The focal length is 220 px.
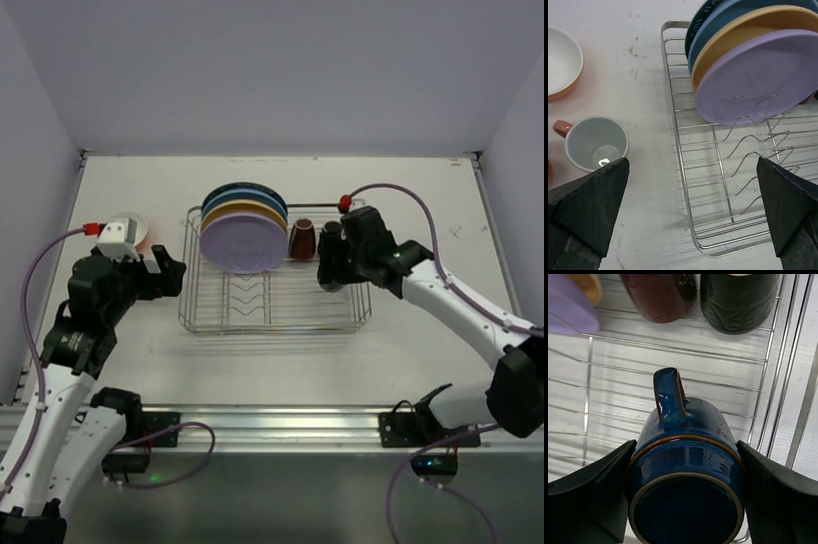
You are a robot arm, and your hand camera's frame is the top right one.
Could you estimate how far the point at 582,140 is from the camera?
28.2 centimetres

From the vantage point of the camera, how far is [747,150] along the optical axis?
0.39m

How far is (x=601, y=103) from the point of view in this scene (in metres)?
0.37

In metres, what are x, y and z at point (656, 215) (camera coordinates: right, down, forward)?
(-0.039, 0.120, 0.330)

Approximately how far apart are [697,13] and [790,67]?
0.479 ft

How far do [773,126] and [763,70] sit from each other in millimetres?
151

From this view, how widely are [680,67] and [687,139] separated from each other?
14.1 cm

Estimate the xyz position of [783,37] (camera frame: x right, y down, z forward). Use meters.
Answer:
(0.105, -0.101, 0.218)

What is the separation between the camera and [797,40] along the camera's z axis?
23.5 centimetres

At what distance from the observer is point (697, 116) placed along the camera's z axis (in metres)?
0.39

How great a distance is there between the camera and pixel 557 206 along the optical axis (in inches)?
3.19

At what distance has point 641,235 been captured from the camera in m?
0.32

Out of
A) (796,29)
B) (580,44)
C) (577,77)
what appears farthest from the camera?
(580,44)

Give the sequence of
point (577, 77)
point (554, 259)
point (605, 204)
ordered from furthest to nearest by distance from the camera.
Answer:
point (577, 77)
point (605, 204)
point (554, 259)

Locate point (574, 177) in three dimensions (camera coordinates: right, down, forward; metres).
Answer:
(-0.155, 0.061, 0.326)

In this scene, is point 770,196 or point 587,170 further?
point 587,170

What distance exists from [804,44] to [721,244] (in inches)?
11.88

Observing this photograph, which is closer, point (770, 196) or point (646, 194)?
point (770, 196)

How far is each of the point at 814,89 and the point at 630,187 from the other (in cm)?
32.0

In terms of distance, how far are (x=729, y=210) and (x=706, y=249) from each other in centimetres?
6.7

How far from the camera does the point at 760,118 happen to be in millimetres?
379

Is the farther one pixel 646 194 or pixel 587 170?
pixel 646 194

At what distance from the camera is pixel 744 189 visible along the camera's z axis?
14.44 inches
